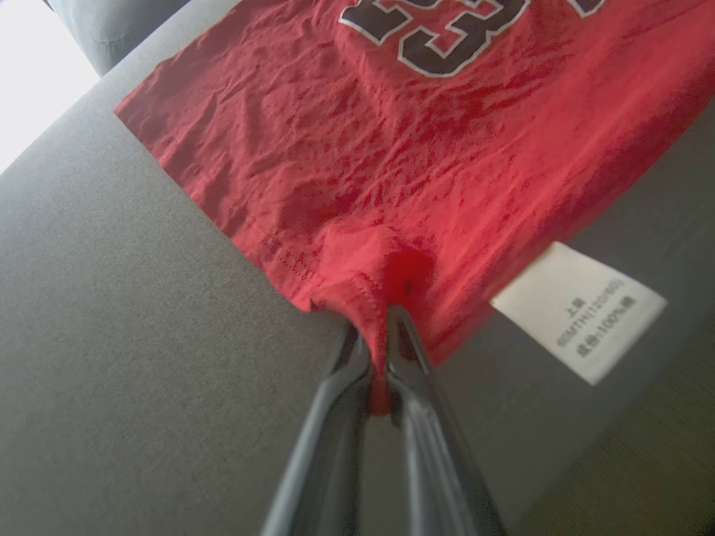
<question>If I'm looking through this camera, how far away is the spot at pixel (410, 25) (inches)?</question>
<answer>8</answer>
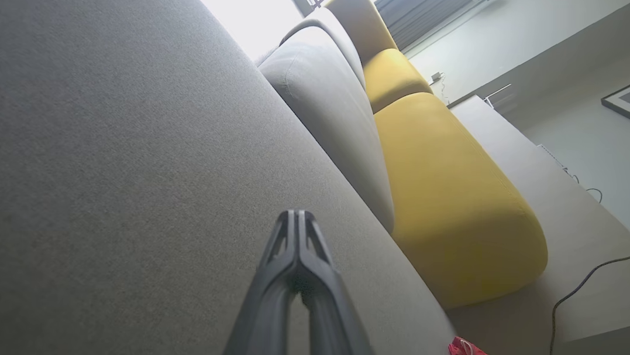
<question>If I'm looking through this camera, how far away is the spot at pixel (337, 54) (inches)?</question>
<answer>49</answer>
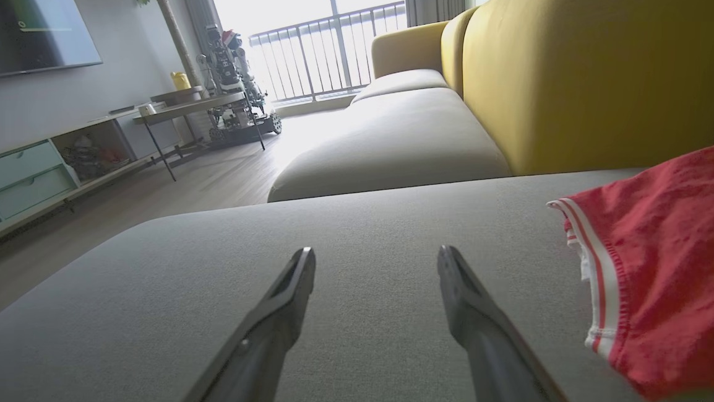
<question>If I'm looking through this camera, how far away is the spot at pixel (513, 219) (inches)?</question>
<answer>13</answer>
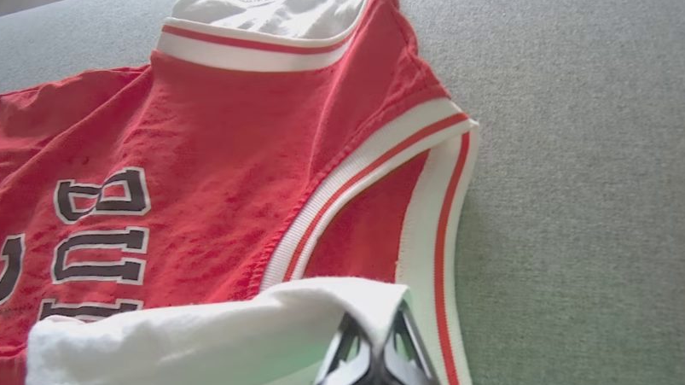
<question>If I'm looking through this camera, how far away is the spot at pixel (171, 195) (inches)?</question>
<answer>8</answer>
